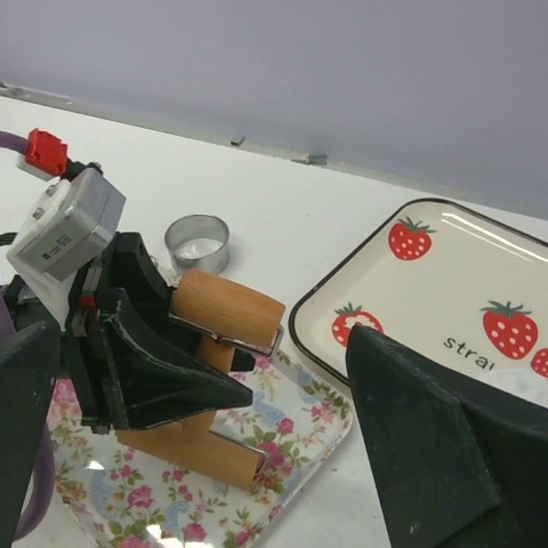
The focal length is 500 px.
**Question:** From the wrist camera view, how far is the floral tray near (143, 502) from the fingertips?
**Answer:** approx. 28.6 cm

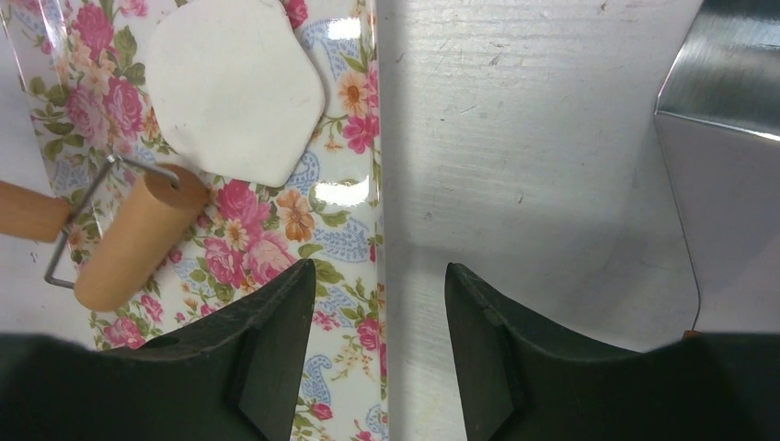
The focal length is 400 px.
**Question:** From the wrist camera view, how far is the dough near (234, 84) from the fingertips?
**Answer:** approx. 10.8 cm

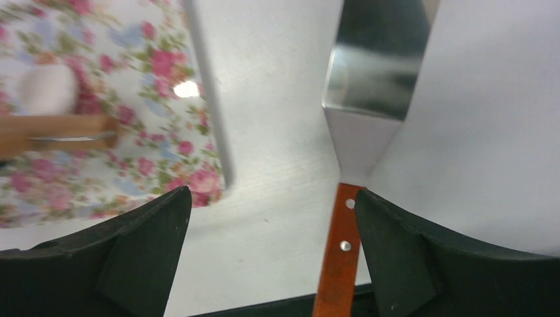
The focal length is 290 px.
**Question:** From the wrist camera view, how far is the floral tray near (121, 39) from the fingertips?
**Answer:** approx. 21.8 cm

